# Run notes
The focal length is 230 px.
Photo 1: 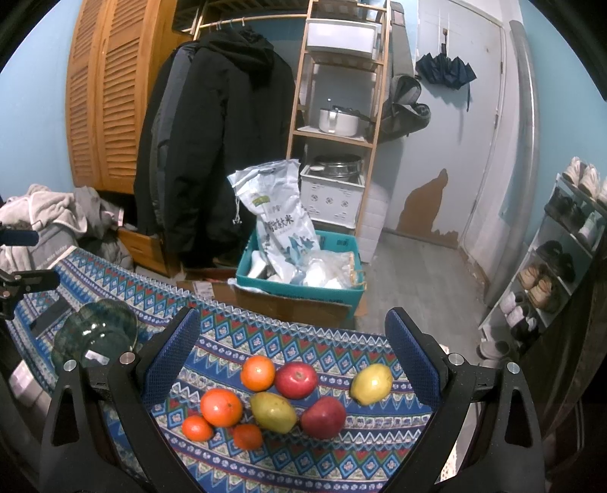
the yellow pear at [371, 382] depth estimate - 12.6 inches
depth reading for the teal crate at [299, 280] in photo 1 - 25.4 inches
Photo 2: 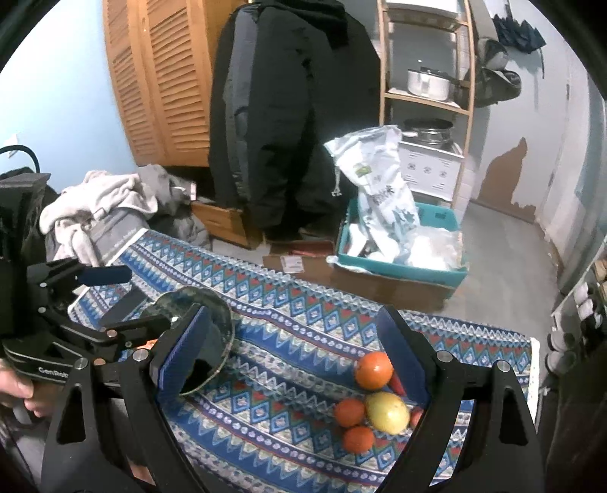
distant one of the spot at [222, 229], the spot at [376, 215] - The spot at [222, 229]
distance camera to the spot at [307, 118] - 21.3 inches
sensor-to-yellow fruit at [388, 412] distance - 9.6 inches
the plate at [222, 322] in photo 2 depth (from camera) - 15.7 inches
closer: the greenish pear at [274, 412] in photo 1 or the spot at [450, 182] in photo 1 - The greenish pear at [274, 412] in photo 1
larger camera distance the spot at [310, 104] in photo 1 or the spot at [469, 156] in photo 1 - The spot at [469, 156] in photo 1
